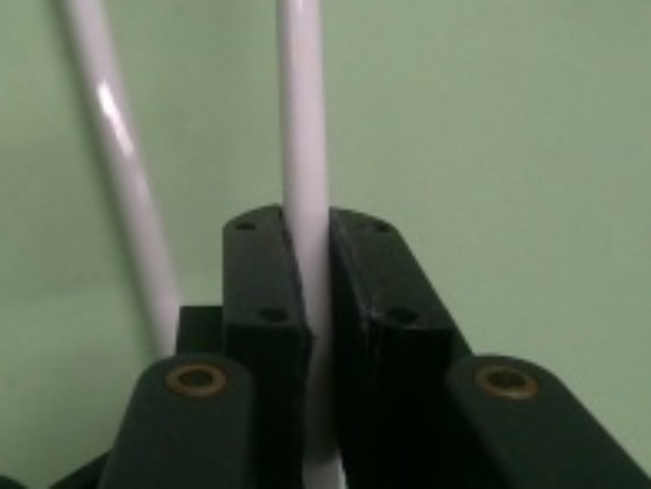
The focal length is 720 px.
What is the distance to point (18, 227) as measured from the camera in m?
0.12

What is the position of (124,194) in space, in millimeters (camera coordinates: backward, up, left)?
(-133, 9, 38)

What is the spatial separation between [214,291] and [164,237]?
14mm

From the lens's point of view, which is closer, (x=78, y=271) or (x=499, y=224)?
(x=78, y=271)

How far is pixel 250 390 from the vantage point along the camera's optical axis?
2.83 inches

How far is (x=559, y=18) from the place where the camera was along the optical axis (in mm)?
215

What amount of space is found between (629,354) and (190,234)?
128 mm

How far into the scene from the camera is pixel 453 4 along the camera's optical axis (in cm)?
19.2

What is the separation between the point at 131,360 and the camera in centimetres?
12.7

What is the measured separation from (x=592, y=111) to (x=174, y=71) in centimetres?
12.7

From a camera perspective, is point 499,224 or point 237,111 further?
point 499,224

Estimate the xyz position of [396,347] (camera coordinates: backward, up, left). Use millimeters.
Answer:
(-82, -11, -8)

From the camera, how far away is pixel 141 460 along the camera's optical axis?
0.06 m

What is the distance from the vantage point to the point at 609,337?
0.20 meters

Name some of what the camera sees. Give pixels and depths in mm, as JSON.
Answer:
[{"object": "tray", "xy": [606, 194], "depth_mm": 211}]

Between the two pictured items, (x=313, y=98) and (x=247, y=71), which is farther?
(x=247, y=71)

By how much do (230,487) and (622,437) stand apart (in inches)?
6.38

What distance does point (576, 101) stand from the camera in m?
0.21
